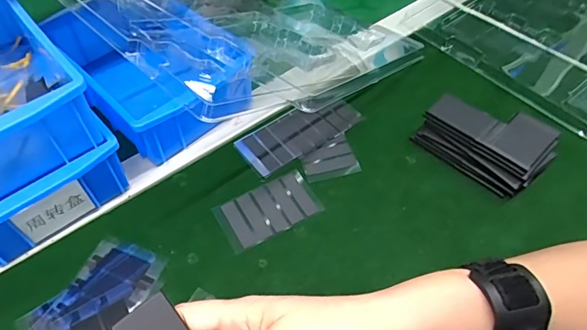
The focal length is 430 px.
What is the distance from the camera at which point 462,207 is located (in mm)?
376

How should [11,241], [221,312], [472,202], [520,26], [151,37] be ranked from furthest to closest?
[520,26], [151,37], [472,202], [11,241], [221,312]

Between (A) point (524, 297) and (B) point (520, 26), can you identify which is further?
(B) point (520, 26)

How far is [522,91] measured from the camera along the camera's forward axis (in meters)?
0.467

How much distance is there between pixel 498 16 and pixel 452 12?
0.055m

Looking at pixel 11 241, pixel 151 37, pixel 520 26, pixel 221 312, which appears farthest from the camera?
pixel 520 26

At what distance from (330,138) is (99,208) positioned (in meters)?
0.223

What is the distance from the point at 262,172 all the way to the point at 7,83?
230mm

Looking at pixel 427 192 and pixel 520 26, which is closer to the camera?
pixel 427 192

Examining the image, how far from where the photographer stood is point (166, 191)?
383 mm

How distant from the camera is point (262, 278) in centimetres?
33.2

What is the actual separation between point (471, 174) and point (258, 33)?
248 mm

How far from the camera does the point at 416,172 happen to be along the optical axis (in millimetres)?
400

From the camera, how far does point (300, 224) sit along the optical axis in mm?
361

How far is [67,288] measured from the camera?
1.072 feet

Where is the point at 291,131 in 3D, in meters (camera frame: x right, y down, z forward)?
(-0.002, -0.033, 0.426)

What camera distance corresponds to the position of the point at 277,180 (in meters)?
0.389

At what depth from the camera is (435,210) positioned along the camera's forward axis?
37.3cm

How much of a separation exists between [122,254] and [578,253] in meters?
0.326

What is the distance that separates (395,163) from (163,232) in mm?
217

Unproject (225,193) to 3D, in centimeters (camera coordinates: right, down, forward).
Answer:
(-6.1, 2.6, 38.1)

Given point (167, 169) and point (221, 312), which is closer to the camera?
point (221, 312)

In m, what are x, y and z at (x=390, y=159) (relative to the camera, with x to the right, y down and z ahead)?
(0.091, -0.005, 0.406)
